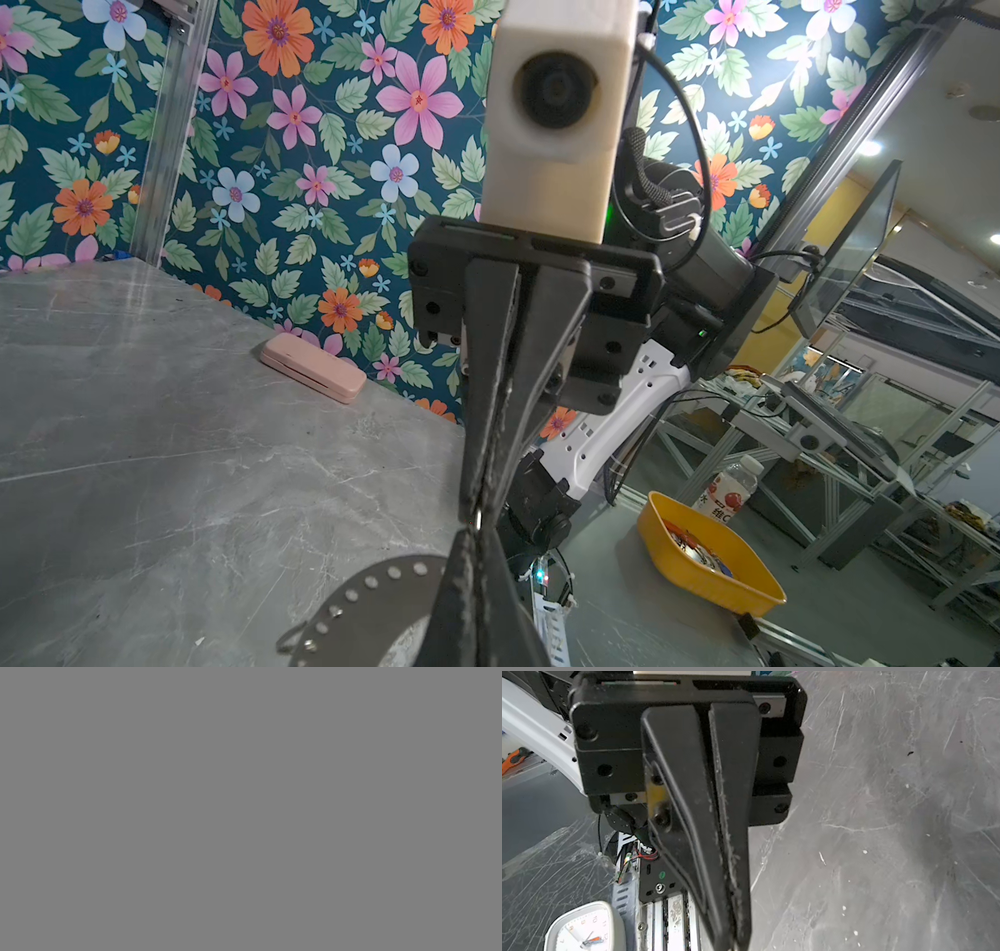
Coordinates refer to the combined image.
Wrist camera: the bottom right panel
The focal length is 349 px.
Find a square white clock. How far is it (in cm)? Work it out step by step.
Pixel: (583, 948)
Edges: (544, 949), (626, 949)
Span in the image = 626 - 544 = 82 px
Physical span ≈ 10.3 cm
Depth = focal length · physical span / span in the image = 349 · 10.3 / 82 = 43.8 cm
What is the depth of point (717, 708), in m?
0.135
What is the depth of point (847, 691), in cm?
59.4
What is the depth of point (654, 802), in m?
0.143
